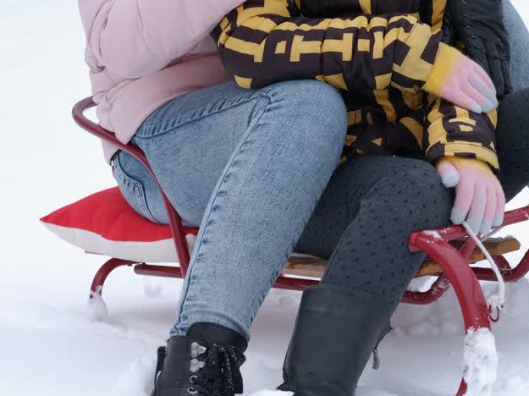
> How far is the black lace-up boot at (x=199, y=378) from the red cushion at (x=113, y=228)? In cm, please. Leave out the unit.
56.3
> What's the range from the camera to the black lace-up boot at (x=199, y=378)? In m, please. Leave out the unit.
1.906
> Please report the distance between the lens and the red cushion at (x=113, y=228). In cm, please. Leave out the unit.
237.5
